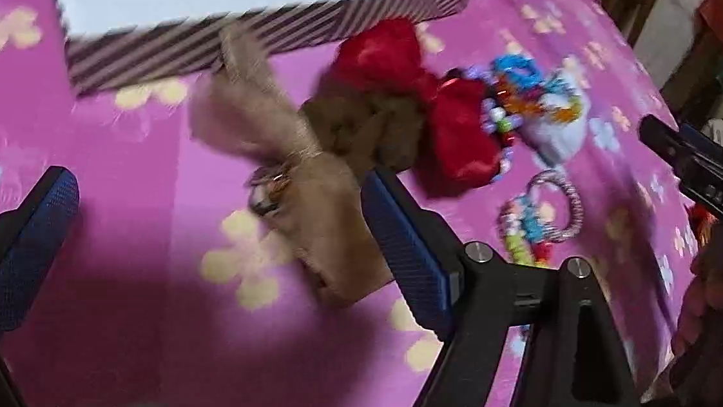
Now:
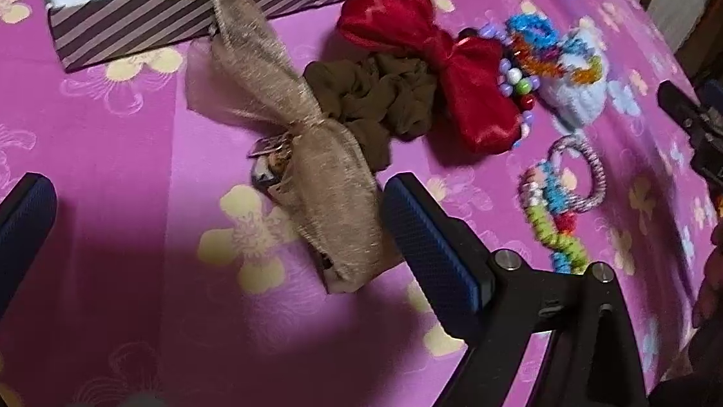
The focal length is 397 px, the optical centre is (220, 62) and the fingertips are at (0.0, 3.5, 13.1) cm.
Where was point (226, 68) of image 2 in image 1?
[229, 101]
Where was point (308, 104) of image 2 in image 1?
[306, 138]
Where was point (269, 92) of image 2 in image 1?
[269, 125]
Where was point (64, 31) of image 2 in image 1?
[78, 60]
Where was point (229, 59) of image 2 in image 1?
[232, 93]
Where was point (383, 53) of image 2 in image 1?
[374, 92]
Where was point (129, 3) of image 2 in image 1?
[142, 37]
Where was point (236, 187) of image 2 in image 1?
[236, 211]
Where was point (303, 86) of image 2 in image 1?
[301, 121]
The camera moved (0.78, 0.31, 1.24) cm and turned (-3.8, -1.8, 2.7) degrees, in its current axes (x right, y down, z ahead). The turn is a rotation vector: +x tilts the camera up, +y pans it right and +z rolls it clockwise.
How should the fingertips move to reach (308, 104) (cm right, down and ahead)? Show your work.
Same point in image 1: (306, 138)
Lens distortion: small
Corrected for the turn = (306, 138) rotated by (3.8, 1.8, -2.7) degrees = (321, 107)
Disparity in x = 321 - 308 = 13 px
Pixels from centre = 321 - 220 = 101 px
Depth = (focal length * move right - pixels from centre * move ahead) / disparity = (397 * 0.78 - 101 * 1.24) / 13 = (309.66 - 125.24) / 13 = 184.42 / 13 = 14.2 cm
Right of the camera = (x - centre x) * depth / focal length = (308 - 220) * 14.2 / 397 = 3.1 cm
Down from the camera = (y - centre y) * depth / focal length = (104 - 62) * 14.2 / 397 = 1.5 cm
Offset = (right, down, depth) - fingertips = (3.1, 1.5, 14.2) - (0.0, 3.5, 13.1) = (3.1, -2.0, 1.1) cm
Is that point where the fingertips would close? no
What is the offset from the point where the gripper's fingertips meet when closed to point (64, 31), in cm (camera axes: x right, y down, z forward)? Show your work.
Same point in image 1: (78, 60)
Lens distortion: too large to triangulate
Depth: about 14.8 cm
Right of the camera: about -6.2 cm
Down from the camera: about -1.2 cm
Offset = (right, down, depth) - fingertips = (-6.2, -1.2, 14.8) - (0.0, 3.5, 13.1) = (-6.2, -4.7, 1.7) cm
Is that point where the fingertips would close? no
